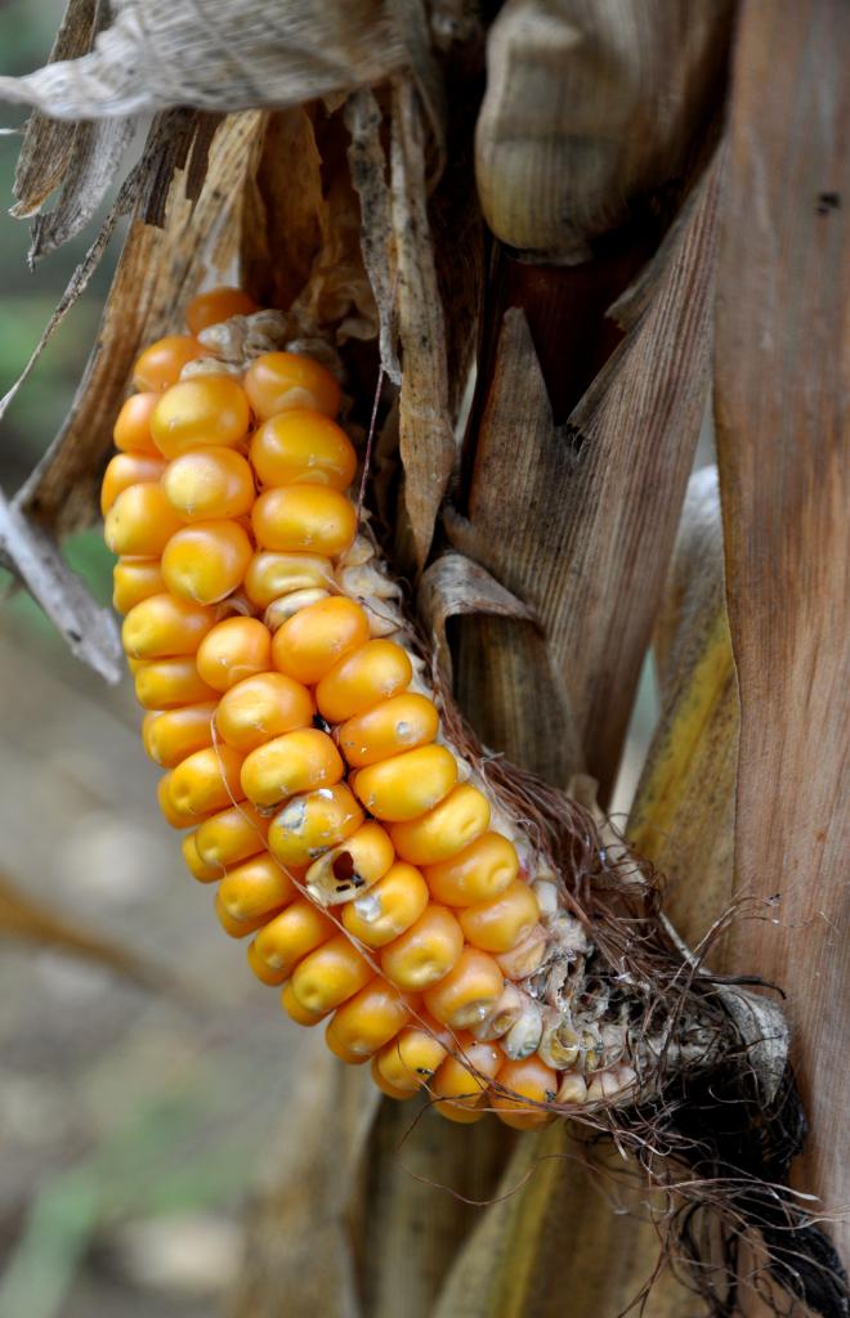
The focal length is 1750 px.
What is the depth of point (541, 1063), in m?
0.177
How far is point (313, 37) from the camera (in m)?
0.155
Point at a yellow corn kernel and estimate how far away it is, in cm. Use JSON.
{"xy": [406, 783], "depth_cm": 16.8}
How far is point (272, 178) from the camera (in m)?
0.189
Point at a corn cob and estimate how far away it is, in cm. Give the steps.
Location: (327, 744)
Edge pixels: (150, 348), (518, 1126)
Size in pixels = √((518 − 150)² + (1126 − 348)²) = 861 px
Real size ≈ 8.5 cm
Depth = focal length × real size ÷ size in pixels = 1750 × 8.5 ÷ 861 = 17.3 cm
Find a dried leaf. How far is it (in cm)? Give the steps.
Location: (417, 331)
Edge pixels: (406, 83), (421, 564)
Size in pixels = √((421 − 406)² + (564 − 83)²) = 481 px
Real size ≈ 4.7 cm
Depth = focal length × real size ÷ size in pixels = 1750 × 4.7 ÷ 481 = 17.1 cm
